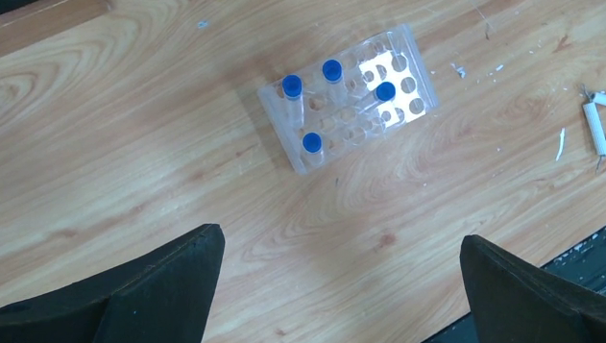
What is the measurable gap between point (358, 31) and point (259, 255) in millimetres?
216

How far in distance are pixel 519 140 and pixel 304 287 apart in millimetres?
256

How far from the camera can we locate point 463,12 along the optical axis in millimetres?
375

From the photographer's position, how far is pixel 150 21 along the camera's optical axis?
33.9 cm

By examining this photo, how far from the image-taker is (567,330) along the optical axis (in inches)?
2.82

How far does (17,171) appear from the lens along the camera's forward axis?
33.7 centimetres

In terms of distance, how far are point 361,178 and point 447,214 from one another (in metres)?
0.096

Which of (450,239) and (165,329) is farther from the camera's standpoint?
(450,239)

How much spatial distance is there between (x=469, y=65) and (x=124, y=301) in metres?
0.375

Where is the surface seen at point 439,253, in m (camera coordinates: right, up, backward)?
(0.135, -0.081, -0.397)

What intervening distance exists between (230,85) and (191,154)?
0.216 ft

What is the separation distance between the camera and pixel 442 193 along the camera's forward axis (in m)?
0.391

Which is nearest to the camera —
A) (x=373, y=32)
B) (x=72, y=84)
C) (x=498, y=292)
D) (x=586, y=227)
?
(x=498, y=292)

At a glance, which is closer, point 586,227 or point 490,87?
point 490,87

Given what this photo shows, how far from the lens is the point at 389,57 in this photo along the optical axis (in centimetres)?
34.0

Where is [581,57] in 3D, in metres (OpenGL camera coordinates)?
(0.283, 0.117, -0.398)

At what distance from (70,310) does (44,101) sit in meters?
0.313

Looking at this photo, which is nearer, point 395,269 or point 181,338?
point 181,338

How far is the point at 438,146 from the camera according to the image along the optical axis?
1.264ft

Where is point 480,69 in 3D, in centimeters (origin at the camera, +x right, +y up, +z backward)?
(17.0, 9.7, -38.4)

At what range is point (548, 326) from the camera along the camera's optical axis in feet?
0.258

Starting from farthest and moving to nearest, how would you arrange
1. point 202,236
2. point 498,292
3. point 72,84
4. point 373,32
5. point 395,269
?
point 395,269
point 373,32
point 72,84
point 202,236
point 498,292

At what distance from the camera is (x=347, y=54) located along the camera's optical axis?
1.109ft
